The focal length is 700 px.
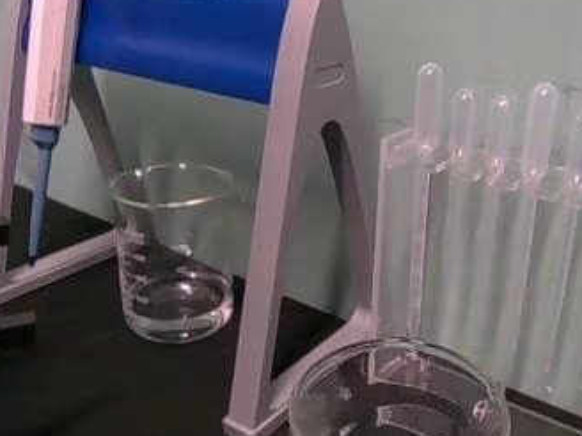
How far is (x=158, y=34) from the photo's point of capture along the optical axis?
0.470 meters

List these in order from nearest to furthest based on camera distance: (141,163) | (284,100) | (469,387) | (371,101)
(469,387) < (284,100) < (371,101) < (141,163)

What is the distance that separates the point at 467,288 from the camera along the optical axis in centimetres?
48.2

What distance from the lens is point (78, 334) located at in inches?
22.14

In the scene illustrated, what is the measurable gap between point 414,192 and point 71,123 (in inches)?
17.86

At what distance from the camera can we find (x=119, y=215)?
52.0cm

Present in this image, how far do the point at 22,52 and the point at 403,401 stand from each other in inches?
19.08

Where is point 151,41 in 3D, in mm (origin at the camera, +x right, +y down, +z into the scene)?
(-92, -118, 475)

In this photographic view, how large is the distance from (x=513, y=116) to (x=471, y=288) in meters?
0.150

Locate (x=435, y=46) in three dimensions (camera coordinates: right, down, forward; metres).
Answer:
(0.095, -0.112, 0.449)

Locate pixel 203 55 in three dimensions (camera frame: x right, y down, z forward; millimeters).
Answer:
(-55, -103, 446)

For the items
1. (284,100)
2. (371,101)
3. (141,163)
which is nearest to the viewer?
(284,100)

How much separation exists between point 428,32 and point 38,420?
35.9 cm

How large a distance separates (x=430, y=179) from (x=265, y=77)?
0.124m

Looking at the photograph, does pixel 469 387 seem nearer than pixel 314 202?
Yes

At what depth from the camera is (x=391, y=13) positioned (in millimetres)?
462

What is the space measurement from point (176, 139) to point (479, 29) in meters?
0.327

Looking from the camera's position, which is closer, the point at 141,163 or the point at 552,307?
the point at 552,307

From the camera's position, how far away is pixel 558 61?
1.306ft

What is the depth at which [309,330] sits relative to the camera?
1.855 feet

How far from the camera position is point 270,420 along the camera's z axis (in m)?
0.450

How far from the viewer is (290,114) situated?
0.400 m

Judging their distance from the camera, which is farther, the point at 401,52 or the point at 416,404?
the point at 401,52
